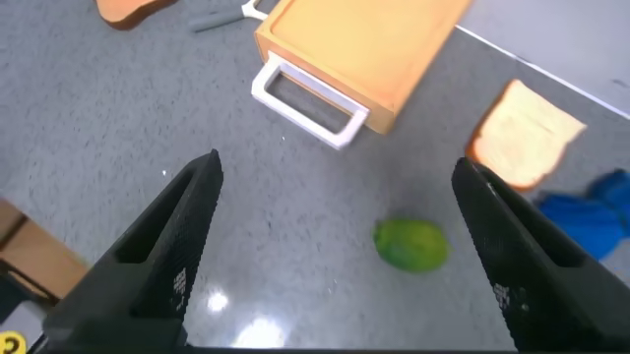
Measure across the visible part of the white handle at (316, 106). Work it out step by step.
True size ~ 14.7 cm
Edge pixels: (259, 73), (357, 131)
Size in the image = sqrt((357 - 259)**2 + (131 - 73)**2) = 114 px
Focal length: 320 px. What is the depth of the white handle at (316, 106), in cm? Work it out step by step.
Distance = focal length * true size / size in the image = 320 * 14.7 / 114 = 41.3 cm
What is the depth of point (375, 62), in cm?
37.1
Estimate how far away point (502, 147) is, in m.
0.403
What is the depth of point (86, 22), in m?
0.483
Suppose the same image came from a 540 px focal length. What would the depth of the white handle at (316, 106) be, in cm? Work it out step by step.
Distance = focal length * true size / size in the image = 540 * 14.7 / 114 = 69.6 cm
